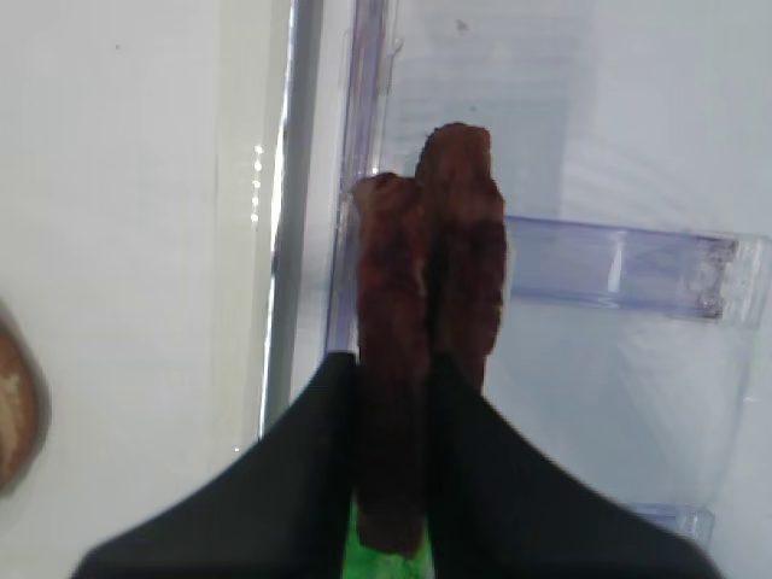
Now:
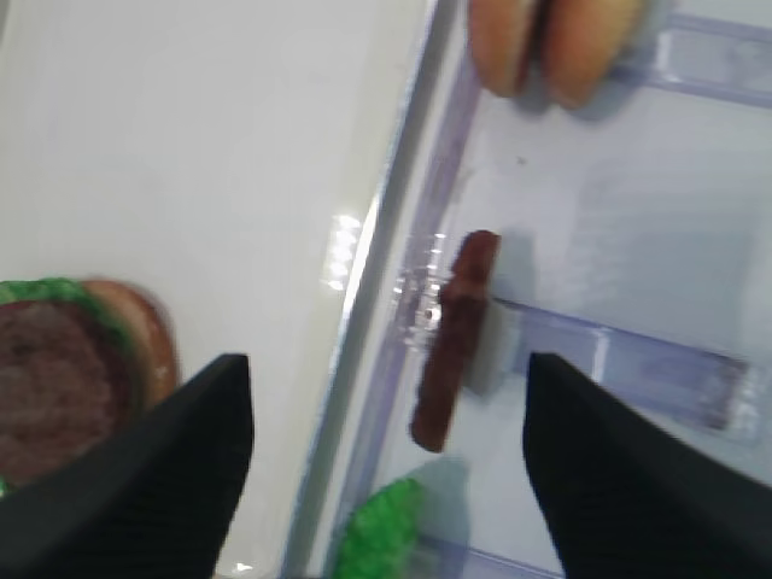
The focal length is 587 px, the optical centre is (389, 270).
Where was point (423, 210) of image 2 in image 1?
[347, 109]
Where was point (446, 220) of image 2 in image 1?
[378, 118]
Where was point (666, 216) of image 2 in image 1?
[644, 80]
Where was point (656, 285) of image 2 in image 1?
[638, 166]
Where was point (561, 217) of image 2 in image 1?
[523, 97]
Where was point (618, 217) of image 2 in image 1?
[590, 88]
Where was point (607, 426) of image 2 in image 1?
on the gripper
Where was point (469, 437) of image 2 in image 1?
hidden
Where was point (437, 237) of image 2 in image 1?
[370, 143]
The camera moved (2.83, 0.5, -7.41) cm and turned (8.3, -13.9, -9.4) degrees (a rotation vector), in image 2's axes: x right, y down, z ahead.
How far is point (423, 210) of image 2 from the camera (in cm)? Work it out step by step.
Same point in image 1: (347, 109)
Lens distortion: small
With the camera's turn undone = (347, 109) rotated by (-8.3, 13.9, 9.4) degrees = (509, 203)
Parallax in x = 509 - 423 = 86 px
Pixels from centre = 509 - 389 = 120 px
Depth = (focal length * move right - pixels from centre * move ahead) / parallax = (587 * 2.83 - 120 * (-7.41)) / 86 = (1661.21 - (-889.2)) / 86 = 2550.41 / 86 = 29.7 cm
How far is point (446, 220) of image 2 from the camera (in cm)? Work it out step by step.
Same point in image 1: (378, 118)
Lens distortion: small
With the camera's turn undone = (378, 118) rotated by (-8.3, 13.9, 9.4) degrees = (539, 215)
Parallax in x = 539 - 446 = 93 px
Pixels from centre = 539 - 389 = 150 px
Depth = (focal length * move right - pixels from centre * move ahead) / parallax = (587 * 2.83 - 150 * (-7.41)) / 93 = (1661.21 - (-1111.5)) / 93 = 2772.71 / 93 = 29.8 cm
